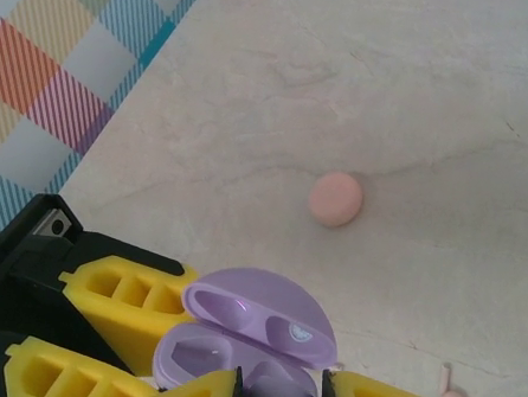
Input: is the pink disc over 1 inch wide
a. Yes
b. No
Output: a.
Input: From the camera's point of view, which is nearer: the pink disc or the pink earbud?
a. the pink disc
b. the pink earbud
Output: b.
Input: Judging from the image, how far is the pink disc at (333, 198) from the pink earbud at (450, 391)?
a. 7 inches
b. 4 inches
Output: a.
